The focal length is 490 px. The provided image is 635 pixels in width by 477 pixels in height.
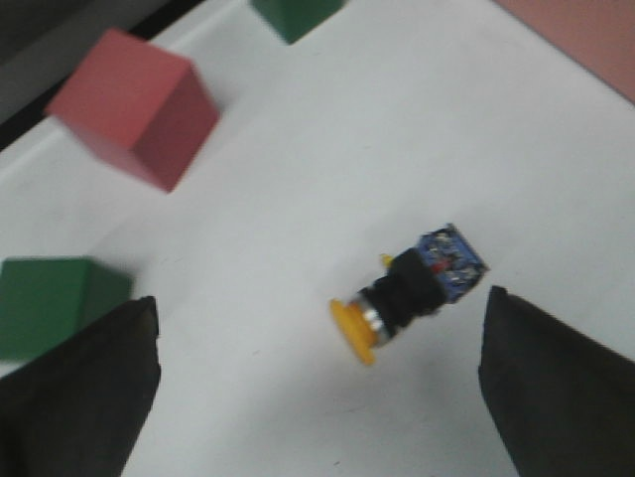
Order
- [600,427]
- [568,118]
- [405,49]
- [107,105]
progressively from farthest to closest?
[405,49] > [568,118] > [107,105] > [600,427]

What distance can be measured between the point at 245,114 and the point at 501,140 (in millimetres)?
163

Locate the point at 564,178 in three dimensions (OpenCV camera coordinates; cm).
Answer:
(14.2, -2.2, 28.3)

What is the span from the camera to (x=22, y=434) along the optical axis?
0.200 feet

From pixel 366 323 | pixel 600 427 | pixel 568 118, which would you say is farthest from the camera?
pixel 568 118

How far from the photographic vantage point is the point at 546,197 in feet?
0.920

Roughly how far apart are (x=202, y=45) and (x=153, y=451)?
0.260m

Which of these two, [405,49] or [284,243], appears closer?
[284,243]

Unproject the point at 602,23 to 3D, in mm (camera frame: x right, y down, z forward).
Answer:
(154, -105, 266)

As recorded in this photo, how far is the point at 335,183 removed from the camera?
0.299m

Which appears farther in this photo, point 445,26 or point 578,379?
point 445,26

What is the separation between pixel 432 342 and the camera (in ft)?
0.858

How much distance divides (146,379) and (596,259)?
0.821 feet

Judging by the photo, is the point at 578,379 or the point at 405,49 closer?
the point at 578,379

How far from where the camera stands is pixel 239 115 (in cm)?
32.3

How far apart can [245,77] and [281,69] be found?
0.025 meters

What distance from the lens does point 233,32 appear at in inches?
13.66

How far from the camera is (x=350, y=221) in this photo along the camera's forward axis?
29.0cm

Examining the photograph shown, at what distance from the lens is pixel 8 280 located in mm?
244

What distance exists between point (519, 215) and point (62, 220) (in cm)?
27.7

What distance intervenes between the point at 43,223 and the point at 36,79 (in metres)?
0.094

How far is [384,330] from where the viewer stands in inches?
9.37

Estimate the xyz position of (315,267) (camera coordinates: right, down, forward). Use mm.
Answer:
(-2, 30, 282)
